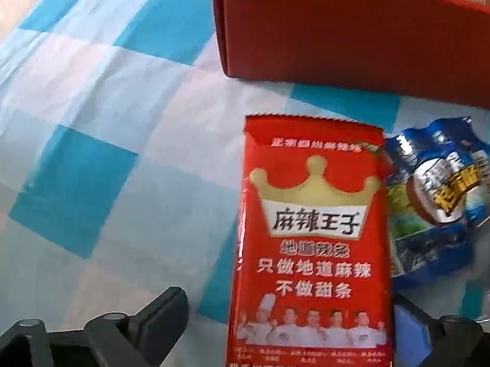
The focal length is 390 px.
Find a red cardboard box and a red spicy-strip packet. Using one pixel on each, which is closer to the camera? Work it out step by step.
Red cardboard box: at (418, 59), depth ≈ 16.8 cm
Red spicy-strip packet: at (313, 253), depth ≈ 13.4 cm
Comparison: 13.4 < 16.8
Closer: red spicy-strip packet
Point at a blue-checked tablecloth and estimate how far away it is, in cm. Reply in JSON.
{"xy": [78, 179], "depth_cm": 17.1}
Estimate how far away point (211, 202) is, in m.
0.171
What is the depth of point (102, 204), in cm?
16.8
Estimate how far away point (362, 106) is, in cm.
19.1
